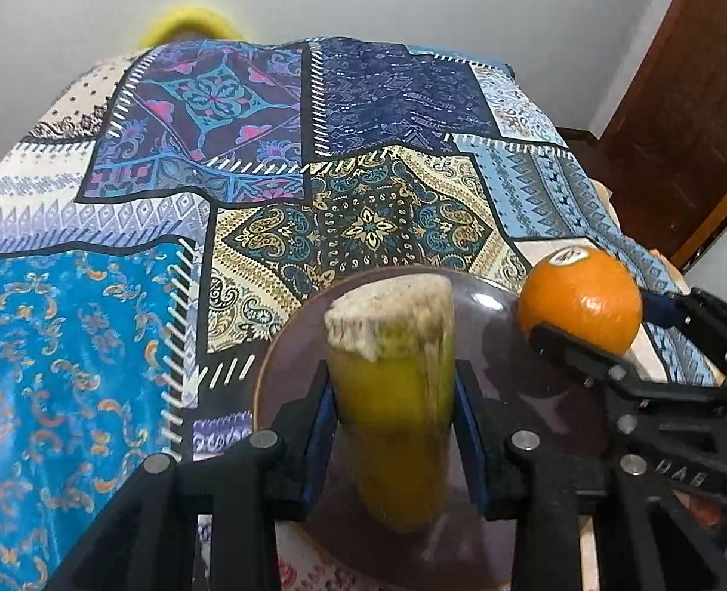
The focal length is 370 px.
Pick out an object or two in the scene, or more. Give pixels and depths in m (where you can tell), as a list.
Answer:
- patchwork bedspread (67,357)
- dark purple plate (300,363): 0.183 m

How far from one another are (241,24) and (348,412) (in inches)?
45.59

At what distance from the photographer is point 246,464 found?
7.0cm

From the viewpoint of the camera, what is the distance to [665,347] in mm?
231

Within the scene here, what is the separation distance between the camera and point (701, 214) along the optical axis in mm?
1167

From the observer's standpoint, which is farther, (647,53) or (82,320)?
(647,53)

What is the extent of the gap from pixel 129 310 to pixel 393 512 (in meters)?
0.180

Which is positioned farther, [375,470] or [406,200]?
[406,200]

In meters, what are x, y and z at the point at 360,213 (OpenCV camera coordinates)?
(-0.002, -0.061, 0.271)

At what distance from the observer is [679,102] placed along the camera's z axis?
110.5 centimetres

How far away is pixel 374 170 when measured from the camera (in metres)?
0.293

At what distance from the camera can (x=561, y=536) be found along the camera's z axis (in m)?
0.047

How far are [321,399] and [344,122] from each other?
305 mm

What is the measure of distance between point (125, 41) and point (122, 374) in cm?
109.1

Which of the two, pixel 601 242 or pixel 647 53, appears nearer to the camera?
pixel 601 242

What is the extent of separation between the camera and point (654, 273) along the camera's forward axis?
270mm

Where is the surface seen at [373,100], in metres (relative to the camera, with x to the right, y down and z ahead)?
(0.007, -0.202, 0.345)

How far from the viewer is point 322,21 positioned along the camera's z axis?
902 millimetres
